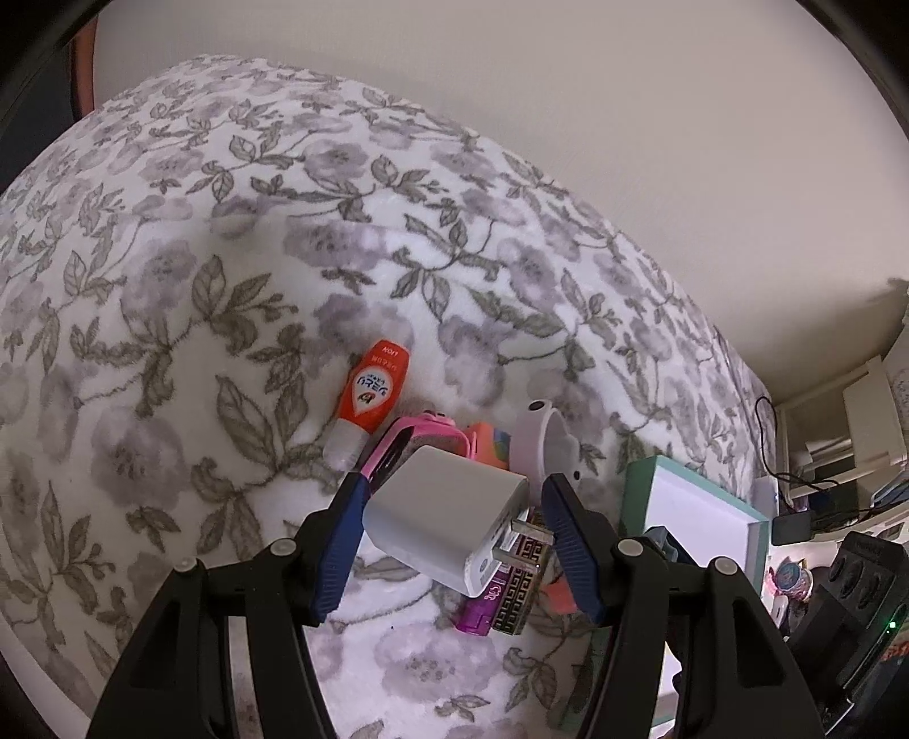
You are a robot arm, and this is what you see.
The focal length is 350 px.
Using a camera frame where z increases straight out from the lens, is the z value of the white plug adapter at pixel (x=443, y=514) smaller than that of the orange tube at pixel (x=370, y=393)? yes
Does the white plug adapter at pixel (x=443, y=514) fail to be farther from the lens than the orange tube at pixel (x=370, y=393)? yes
If pixels are streamed from the bottom row upward, does the white plug adapter at pixel (x=443, y=514) arrive before the orange tube at pixel (x=370, y=393)? yes
